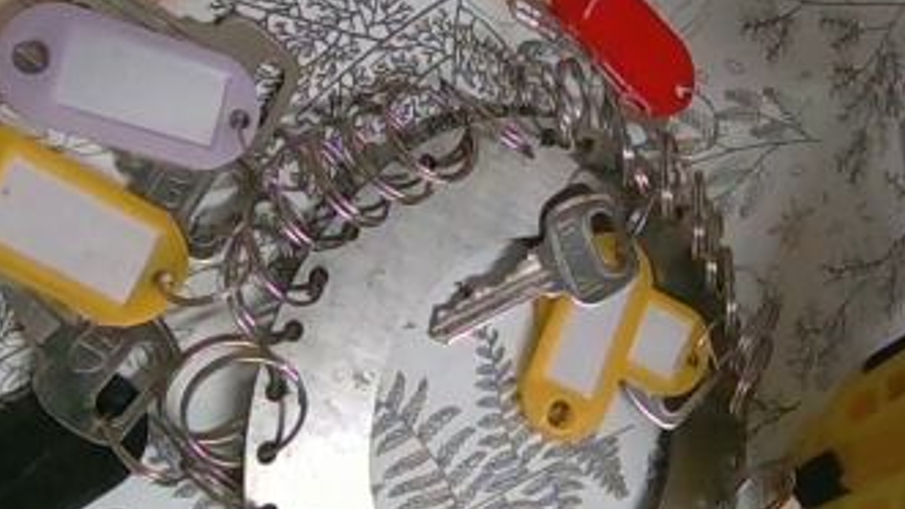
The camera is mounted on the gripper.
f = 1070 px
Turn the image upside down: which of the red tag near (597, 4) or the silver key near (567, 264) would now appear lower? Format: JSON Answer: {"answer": "the red tag"}
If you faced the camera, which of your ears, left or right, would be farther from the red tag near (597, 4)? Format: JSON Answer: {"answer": "right"}
